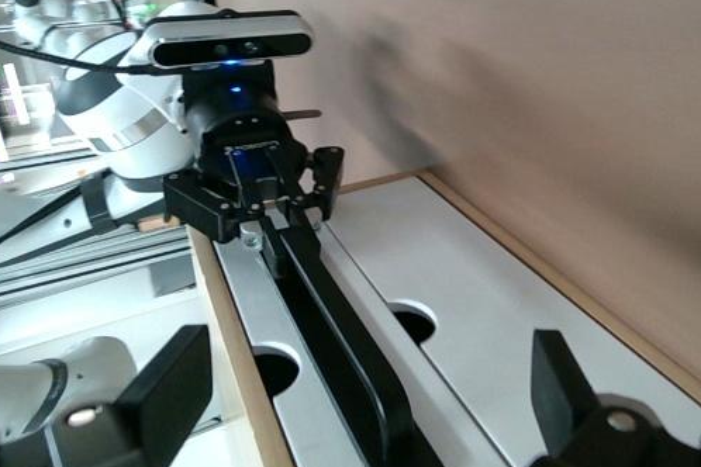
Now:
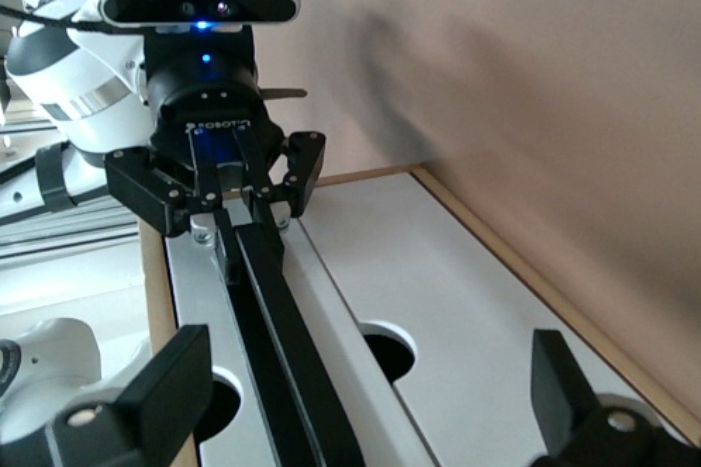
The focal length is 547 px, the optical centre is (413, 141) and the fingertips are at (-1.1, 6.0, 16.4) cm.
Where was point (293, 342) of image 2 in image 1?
[342, 316]
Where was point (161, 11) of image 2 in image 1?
[199, 53]
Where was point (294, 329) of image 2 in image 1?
[342, 307]
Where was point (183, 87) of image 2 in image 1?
[220, 116]
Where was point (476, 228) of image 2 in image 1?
[479, 220]
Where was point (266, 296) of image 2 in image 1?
[314, 282]
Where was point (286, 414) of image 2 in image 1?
[339, 371]
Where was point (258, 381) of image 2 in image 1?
[312, 350]
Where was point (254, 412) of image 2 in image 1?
[311, 373]
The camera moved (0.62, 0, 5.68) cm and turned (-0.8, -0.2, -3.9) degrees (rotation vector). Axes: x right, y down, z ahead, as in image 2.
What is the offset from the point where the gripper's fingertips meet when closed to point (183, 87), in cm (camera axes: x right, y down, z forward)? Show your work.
Match in image 1: (220, 116)
Lens distortion: small
Without the rotation = (220, 116) rotated by (0.8, 0.2, 3.9) degrees = (224, 95)
Shift in x = 224 - 183 = 41 px
Pixels from centre = 224 - 413 = -189 px
Depth = (focal length × move right - pixels from centre × move ahead) / shift = (547 × 0.62 - (-189) × 5.68) / 41 = (339.14 - (-1073.52)) / 41 = 1412.66 / 41 = 34.5 cm
Right of the camera = (x - centre x) × depth / focal length = (183 - 413) × 34.5 / 547 = -14.5 cm
Down from the camera = (y - centre y) × depth / focal length = (87 - 141) × 34.5 / 547 = -3.4 cm
From the fingertips = (right, down, depth) - fingertips = (-14.5, -3.4, 34.5) - (-1.1, 6.0, 16.4) = (-13.4, -9.4, 18.1) cm
Is that point where the fingertips would close? no
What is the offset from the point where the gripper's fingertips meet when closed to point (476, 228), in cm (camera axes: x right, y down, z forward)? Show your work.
Match in image 1: (479, 220)
Lens distortion: small, but the shift is too small to rely on once the turn is undone
Depth by eye ≈ 35.3 cm
Right of the camera = (x - centre x) × depth / focal length = (476 - 413) × 35.3 / 547 = 4.1 cm
Down from the camera = (y - centre y) × depth / focal length = (228 - 141) × 35.3 / 547 = 5.6 cm
From the fingertips = (right, down, depth) - fingertips = (4.1, 5.6, 35.3) - (-1.1, 6.0, 16.4) = (5.2, -0.4, 18.9) cm
Is that point where the fingertips would close? no
